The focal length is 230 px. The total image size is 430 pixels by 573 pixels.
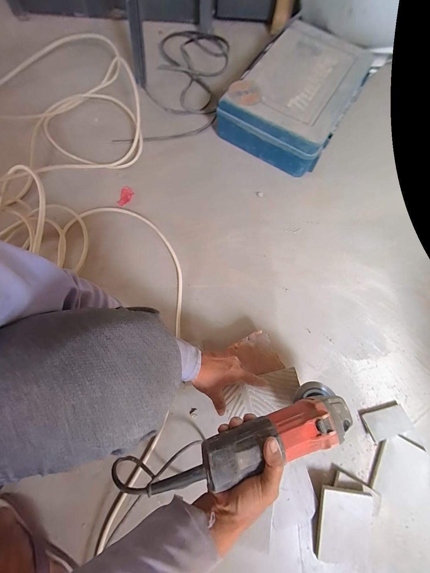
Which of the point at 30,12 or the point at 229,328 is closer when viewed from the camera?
the point at 229,328

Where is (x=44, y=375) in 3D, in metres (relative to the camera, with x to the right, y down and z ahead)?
(-0.114, 0.060, 0.155)

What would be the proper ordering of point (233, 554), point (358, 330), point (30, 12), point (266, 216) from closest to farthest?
point (233, 554)
point (358, 330)
point (266, 216)
point (30, 12)

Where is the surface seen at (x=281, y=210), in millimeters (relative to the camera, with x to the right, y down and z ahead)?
(186, -212, 647)

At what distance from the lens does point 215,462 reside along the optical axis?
0.288 meters

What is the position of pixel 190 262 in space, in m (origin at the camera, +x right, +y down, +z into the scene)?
(-0.062, -0.061, 0.586)

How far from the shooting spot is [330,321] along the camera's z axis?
0.564 m

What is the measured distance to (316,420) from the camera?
1.076 feet

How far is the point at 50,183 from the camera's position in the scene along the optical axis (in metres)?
0.600

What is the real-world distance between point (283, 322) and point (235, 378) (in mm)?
209

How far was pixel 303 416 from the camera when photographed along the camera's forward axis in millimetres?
332

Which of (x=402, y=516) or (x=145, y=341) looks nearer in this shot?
(x=145, y=341)

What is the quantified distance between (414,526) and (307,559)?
218 mm

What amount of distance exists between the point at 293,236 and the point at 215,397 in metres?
0.453

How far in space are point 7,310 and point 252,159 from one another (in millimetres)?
694

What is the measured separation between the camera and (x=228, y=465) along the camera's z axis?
0.941 ft

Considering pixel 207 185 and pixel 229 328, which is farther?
pixel 207 185

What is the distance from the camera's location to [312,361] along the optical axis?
0.528 m

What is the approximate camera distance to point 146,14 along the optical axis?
2.602ft

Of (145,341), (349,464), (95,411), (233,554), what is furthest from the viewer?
(349,464)

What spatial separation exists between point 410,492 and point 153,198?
2.866ft

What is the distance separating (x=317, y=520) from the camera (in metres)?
0.435

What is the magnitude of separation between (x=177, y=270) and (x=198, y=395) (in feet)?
0.942
